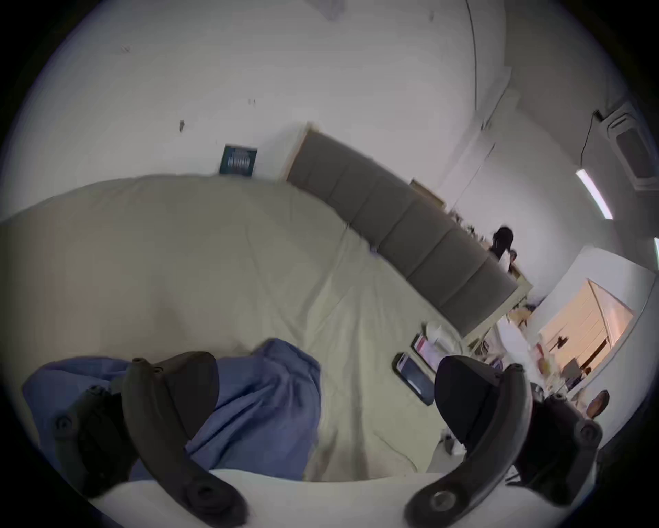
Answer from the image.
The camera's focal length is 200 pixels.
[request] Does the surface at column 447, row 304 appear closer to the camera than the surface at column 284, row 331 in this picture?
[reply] no
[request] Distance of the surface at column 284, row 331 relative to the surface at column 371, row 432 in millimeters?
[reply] about 253 mm
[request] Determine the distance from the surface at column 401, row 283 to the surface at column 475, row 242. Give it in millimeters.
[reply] about 306 mm
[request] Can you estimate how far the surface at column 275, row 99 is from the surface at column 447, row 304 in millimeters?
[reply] about 1104 mm
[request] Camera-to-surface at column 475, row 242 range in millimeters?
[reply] about 541 mm
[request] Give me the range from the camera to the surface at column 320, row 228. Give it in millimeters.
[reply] about 698 mm
